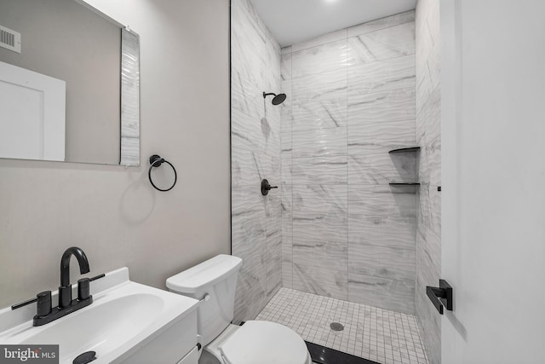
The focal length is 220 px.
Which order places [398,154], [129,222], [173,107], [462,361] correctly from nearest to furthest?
[462,361] → [129,222] → [173,107] → [398,154]

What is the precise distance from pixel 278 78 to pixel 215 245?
188 centimetres

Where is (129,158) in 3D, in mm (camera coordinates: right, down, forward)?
(-617, -103, 971)

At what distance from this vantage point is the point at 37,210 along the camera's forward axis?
2.37 ft

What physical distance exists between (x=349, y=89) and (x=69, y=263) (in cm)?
233

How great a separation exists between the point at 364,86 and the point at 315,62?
1.88ft

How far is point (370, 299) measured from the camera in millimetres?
2129

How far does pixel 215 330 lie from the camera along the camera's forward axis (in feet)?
3.84

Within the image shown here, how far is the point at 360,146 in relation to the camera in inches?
84.3

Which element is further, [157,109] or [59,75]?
[157,109]

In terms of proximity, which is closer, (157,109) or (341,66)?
(157,109)

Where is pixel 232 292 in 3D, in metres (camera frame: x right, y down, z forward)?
(-0.23, 0.63, 1.28)

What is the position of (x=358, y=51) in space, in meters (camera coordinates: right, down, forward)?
(0.83, -1.25, 2.15)

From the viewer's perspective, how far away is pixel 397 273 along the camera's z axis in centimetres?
203

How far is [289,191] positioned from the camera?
8.07 feet

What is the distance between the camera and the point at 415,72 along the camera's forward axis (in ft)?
6.33

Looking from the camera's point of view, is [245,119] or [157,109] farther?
[245,119]

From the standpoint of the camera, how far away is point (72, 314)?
724 mm

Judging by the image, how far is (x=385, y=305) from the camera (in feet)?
6.81

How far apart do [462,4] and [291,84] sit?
2071 mm

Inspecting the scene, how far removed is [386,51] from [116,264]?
8.30 ft

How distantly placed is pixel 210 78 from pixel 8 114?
990 mm

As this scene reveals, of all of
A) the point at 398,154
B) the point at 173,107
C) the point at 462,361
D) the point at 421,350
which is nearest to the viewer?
the point at 462,361
